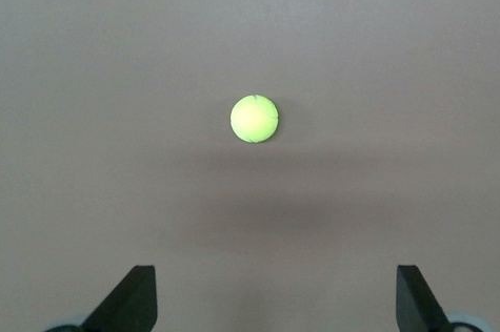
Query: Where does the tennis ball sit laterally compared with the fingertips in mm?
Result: 57 mm left.
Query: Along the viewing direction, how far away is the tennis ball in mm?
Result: Around 554 mm.
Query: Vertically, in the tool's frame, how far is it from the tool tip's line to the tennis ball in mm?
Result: 28 mm up.
